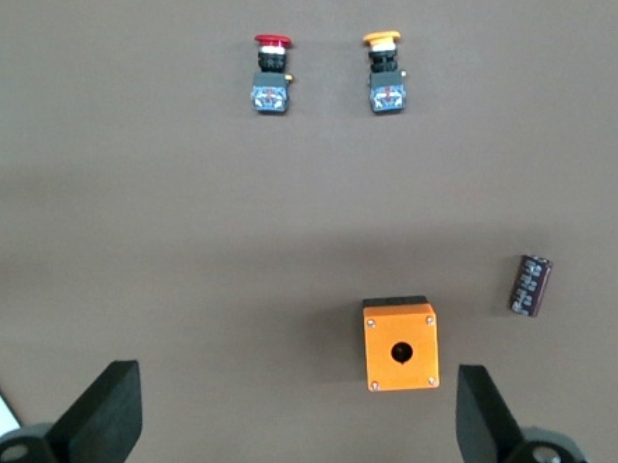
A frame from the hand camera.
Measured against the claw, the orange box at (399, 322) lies right.
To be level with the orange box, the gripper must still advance 36.1cm.
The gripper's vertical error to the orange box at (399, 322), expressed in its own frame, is 12.3cm down.
